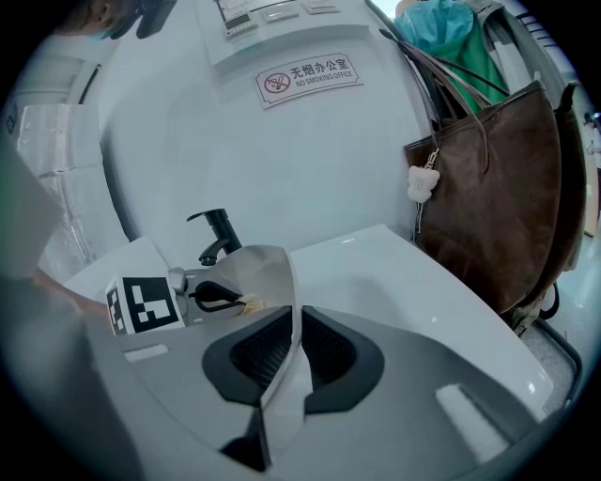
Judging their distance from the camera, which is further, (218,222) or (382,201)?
(382,201)

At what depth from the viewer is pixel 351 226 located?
36.4 cm

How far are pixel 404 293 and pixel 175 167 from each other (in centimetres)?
60.8

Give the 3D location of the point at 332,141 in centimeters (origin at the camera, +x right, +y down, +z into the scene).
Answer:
(7.7, -22.4, 29.6)

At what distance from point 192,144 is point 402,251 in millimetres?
573

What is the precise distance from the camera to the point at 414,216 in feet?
1.136

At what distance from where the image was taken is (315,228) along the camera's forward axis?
0.369m

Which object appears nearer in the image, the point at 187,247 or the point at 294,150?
the point at 294,150

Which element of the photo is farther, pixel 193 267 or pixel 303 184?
pixel 193 267

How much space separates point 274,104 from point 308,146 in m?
0.137

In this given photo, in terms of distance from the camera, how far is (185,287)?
0.520 feet

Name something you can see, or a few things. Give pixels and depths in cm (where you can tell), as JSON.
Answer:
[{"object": "brown bag", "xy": [493, 189]}, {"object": "black faucet", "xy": [221, 236], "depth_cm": 27.2}, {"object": "no-smoking sign", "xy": [309, 76]}]

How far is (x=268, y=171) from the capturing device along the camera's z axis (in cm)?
32.5

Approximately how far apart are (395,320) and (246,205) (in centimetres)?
38.3

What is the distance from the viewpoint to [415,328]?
4.75 inches

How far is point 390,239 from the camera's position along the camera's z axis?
0.281 metres

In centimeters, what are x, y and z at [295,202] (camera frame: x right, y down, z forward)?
(-1.3, -8.3, 34.8)

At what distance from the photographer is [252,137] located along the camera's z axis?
0.298 m
